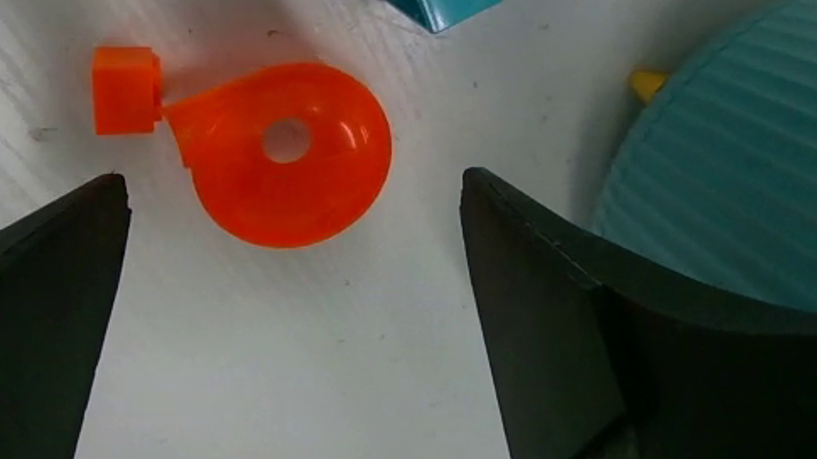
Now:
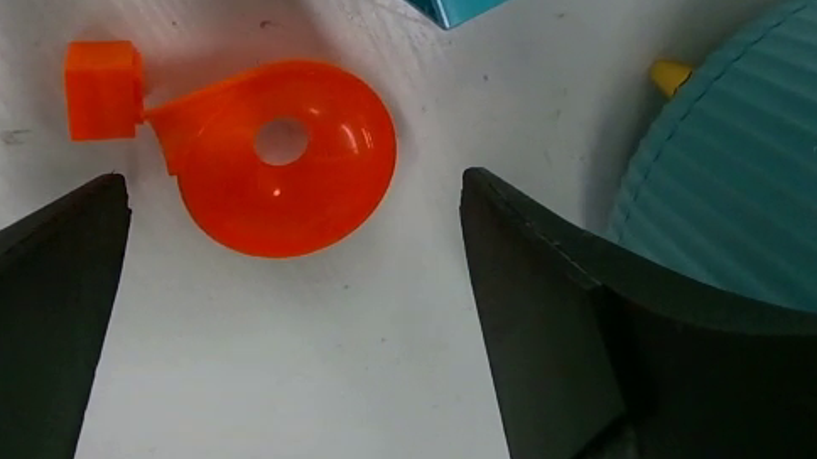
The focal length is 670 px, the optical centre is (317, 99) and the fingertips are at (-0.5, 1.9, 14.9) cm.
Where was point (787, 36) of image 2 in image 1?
[752, 43]
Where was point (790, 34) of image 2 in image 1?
[755, 42]
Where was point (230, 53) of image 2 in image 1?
[240, 57]
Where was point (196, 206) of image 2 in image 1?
[208, 198]
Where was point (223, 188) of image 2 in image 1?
[233, 182]
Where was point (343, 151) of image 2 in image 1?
[343, 148]
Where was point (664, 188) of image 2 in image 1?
[641, 185]
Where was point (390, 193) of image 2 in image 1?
[387, 189]
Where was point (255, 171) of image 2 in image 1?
[262, 166]
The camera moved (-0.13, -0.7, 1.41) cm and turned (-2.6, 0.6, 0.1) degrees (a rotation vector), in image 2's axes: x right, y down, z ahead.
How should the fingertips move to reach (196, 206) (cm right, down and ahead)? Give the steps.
Same point in image 1: (208, 198)
Lens distortion: small
With the camera's turn undone = (208, 198) rotated by (2.6, -0.6, -0.1) degrees = (202, 167)
Shift in y = 167 - 206 = -39 px
Pixels from centre = 167 - 99 = 68 px
Depth = (focal length · move down - pixels from centre · move ahead) / shift = (670 · (-0.7) - 68 · 1.41) / (-39) = (-469 - 95.88) / (-39) = -564.88 / (-39) = 14.5 cm
Right of the camera = (x - centre x) · depth / focal length = (196 - 317) · 14.5 / 670 = -2.6 cm
Down from the camera = (y - centre y) · depth / focal length = (206 - 99) · 14.5 / 670 = 2.3 cm
From the fingertips = (right, down, depth) - fingertips = (-2.6, 2.3, 14.5) - (-0.5, 1.9, 14.9) = (-2.1, 0.4, -0.4) cm
Would closing now pinch that exact spot? maybe
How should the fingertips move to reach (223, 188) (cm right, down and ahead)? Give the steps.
Same point in image 1: (233, 182)
Lens distortion: small
With the camera's turn undone = (233, 182) rotated by (2.6, -0.6, -0.1) degrees = (226, 152)
Shift in y = 152 - 188 = -36 px
Pixels from centre = 152 - 99 = 53 px
Depth = (focal length · move down - pixels from centre · move ahead) / shift = (670 · (-0.7) - 53 · 1.41) / (-36) = (-469 - 74.73) / (-36) = -543.73 / (-36) = 15.1 cm
Right of the camera = (x - centre x) · depth / focal length = (223 - 317) · 15.1 / 670 = -2.1 cm
Down from the camera = (y - centre y) · depth / focal length = (188 - 99) · 15.1 / 670 = 2.0 cm
From the fingertips = (right, down, depth) - fingertips = (-2.1, 2.0, 15.1) - (-0.5, 1.9, 14.9) = (-1.6, 0.1, 0.2) cm
Would closing now pinch that exact spot? yes
